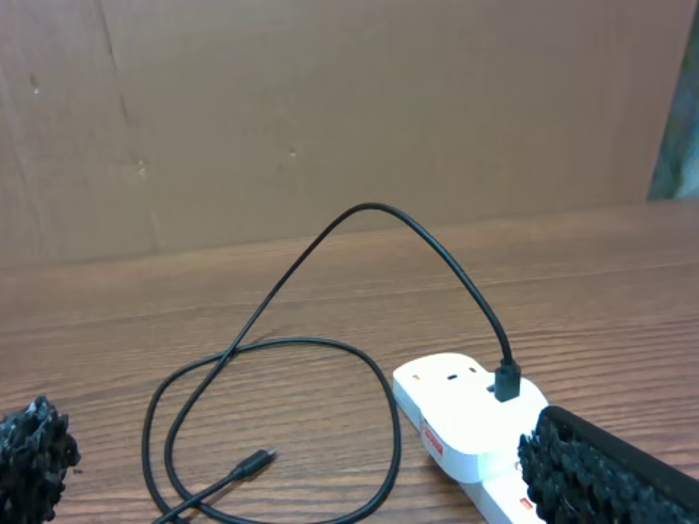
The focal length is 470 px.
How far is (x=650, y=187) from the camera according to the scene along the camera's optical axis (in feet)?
2.25

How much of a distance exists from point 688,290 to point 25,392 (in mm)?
613

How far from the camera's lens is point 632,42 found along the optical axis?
1.955 feet

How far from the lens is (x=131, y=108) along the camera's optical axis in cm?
54.6

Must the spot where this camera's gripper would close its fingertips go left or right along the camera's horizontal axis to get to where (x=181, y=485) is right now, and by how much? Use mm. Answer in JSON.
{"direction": "left", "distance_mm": 98}

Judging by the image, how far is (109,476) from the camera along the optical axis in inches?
11.82

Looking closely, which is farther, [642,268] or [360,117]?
[360,117]

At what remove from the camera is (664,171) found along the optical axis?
2.219 ft

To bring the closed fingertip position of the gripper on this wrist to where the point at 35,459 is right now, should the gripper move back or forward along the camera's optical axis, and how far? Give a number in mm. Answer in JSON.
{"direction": "back", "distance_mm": 17}

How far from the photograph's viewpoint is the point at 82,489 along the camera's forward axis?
11.48 inches

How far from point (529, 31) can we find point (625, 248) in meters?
0.28

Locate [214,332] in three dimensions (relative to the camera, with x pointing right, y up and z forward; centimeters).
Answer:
(-13.1, -6.8, 44.7)

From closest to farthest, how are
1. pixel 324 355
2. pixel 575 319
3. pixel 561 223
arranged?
pixel 324 355 → pixel 575 319 → pixel 561 223

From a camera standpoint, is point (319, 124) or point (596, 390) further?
point (319, 124)

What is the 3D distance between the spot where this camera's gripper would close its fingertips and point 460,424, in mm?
192

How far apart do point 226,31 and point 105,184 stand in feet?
0.80

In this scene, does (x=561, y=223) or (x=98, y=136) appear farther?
(x=561, y=223)

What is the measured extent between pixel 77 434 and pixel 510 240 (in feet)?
1.66

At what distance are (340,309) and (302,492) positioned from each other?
0.21m

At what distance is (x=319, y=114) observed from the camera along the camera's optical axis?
0.58 meters

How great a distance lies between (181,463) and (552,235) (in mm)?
499

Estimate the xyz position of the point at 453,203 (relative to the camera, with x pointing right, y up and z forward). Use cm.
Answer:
(13.8, 8.0, 65.5)

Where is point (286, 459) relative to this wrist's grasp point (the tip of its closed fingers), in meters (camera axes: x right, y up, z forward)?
(-0.034, -0.097, 0.217)

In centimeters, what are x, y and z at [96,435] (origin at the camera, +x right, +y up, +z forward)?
(-18.8, -12.9, 33.3)

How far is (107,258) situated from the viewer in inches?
24.20

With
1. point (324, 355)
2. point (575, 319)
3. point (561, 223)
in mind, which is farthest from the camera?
point (561, 223)

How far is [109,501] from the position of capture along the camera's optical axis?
284 mm
